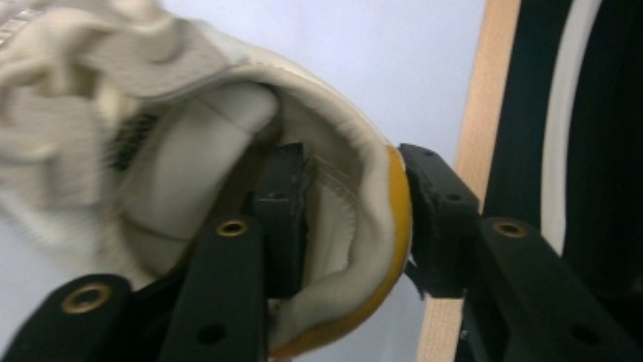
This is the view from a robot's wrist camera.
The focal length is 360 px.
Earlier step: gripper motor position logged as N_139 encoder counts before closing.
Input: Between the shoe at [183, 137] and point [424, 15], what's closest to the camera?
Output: shoe at [183, 137]
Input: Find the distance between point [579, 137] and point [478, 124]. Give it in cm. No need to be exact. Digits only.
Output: 13
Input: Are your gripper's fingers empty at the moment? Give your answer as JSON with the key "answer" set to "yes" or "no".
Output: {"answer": "no"}
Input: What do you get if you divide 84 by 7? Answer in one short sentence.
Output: Dividing 84 by 7 gives 12.
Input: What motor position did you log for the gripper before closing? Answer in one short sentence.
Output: The gripper motor position was logged as N_139 encoder counts.
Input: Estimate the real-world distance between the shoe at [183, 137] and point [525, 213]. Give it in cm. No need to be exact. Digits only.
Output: 21
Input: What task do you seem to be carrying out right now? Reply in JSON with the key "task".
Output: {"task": "gripping a shoe by its heel, perhaps to pick it up or move it"}
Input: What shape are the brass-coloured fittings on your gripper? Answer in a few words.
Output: Round, like small rings
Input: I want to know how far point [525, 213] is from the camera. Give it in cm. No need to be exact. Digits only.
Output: 22
